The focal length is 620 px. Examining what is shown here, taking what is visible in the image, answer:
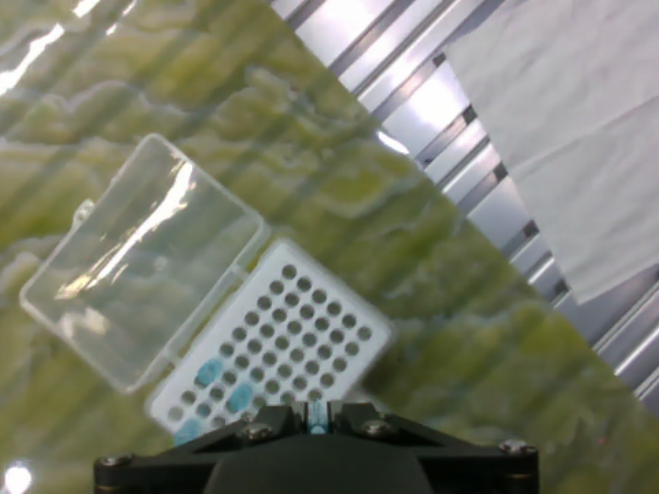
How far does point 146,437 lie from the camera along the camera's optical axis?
0.39 meters

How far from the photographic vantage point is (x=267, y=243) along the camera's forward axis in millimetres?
386

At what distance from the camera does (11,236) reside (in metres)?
0.38

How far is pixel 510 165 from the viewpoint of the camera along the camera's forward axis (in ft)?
1.29

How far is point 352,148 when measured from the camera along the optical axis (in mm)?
389

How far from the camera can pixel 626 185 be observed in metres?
0.40

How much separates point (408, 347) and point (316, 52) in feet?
0.64

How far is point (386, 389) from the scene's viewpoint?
0.39 meters

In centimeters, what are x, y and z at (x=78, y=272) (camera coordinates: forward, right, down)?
(38.4, -15.5, 1.6)

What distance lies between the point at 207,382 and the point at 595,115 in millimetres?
286

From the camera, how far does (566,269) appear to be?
0.40m

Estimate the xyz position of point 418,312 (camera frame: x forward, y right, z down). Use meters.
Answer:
(0.391, 0.056, 0.041)

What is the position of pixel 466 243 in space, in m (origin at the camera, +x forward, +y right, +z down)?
(0.391, 0.086, -0.002)

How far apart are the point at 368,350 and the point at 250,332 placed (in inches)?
2.51

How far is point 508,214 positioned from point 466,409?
4.95 inches

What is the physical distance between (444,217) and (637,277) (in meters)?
0.13

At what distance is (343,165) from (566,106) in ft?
0.48

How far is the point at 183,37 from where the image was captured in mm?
386
